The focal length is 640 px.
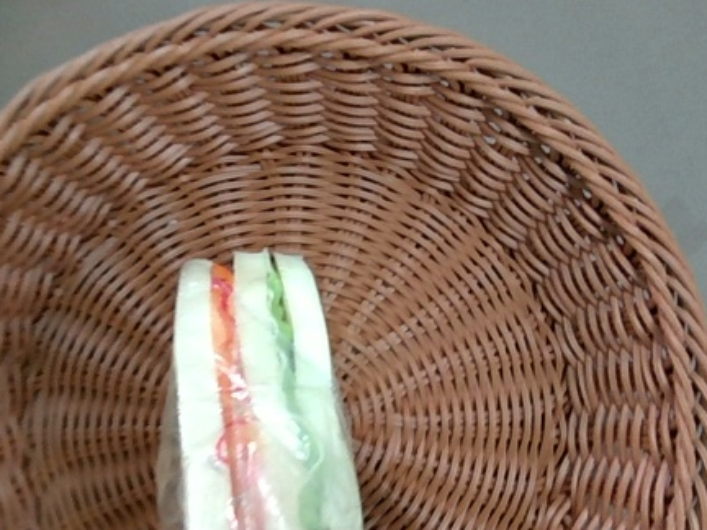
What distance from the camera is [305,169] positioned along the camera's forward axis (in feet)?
0.85

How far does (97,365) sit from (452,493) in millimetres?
152

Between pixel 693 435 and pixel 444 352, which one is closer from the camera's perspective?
pixel 693 435

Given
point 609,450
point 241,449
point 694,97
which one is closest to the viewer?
point 241,449

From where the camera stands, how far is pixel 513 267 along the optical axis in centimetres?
26.4

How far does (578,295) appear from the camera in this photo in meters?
0.25

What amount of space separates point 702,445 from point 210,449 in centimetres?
16.5

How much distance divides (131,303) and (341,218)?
90mm

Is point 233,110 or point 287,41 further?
point 233,110

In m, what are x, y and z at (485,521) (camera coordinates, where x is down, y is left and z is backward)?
(0.104, -0.053, -0.251)

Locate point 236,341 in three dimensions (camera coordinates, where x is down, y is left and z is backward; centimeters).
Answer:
(2.5, 3.8, -20.2)

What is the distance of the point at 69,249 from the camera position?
24.8 centimetres

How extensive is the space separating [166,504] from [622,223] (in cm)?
17.7

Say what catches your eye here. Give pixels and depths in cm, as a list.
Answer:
- round reddish-brown wicker basket (529, 331): 25.9 cm

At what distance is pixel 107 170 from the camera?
0.24 metres

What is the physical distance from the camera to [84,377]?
0.25m

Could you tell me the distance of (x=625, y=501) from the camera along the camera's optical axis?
232mm

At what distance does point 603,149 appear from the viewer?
0.22 meters
